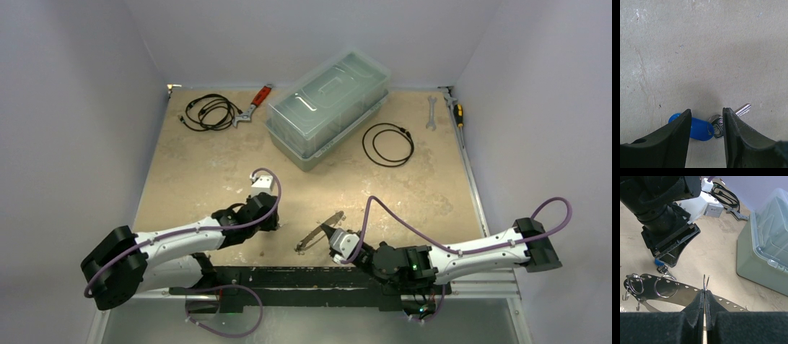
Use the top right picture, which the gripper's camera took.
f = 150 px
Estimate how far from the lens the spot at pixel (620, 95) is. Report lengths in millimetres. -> 153
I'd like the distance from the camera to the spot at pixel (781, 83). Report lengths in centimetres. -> 16.7
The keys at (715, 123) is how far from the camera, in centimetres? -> 16.0
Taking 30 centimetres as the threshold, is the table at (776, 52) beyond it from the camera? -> No.
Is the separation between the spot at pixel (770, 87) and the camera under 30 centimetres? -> Yes.
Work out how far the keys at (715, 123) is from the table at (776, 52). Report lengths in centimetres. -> 10.4
